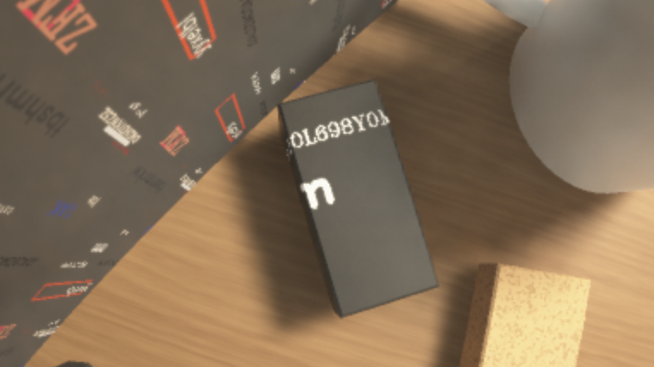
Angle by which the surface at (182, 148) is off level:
90°
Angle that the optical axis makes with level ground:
81°
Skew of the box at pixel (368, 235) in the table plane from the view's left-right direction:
74°
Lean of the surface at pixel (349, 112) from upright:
90°
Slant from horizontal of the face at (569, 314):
0°
